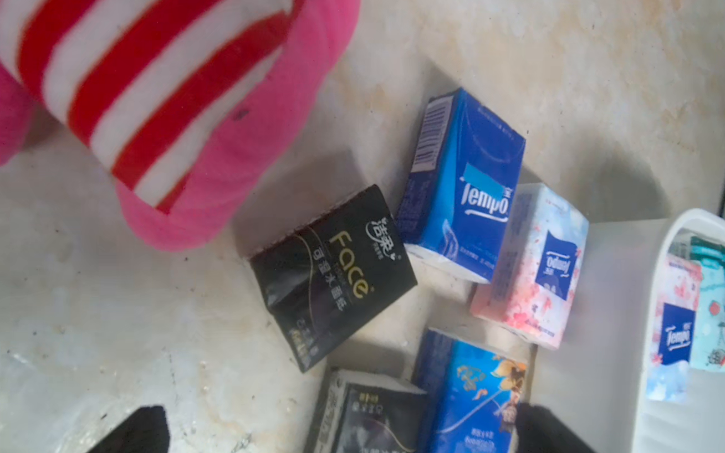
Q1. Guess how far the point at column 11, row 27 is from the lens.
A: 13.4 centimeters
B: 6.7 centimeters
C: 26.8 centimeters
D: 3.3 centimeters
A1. B

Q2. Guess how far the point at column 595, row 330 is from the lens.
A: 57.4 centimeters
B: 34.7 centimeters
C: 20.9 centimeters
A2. C

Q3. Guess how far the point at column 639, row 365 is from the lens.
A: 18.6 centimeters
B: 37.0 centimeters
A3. A

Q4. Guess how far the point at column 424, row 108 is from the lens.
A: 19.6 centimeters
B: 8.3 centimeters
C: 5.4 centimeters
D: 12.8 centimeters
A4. A

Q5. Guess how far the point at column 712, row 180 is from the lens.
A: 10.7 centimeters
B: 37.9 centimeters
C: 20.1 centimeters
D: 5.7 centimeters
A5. B

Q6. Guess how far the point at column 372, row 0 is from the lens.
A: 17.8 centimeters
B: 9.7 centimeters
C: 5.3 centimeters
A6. A

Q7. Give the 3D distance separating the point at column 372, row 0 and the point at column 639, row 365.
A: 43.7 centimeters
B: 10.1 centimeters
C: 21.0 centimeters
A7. C

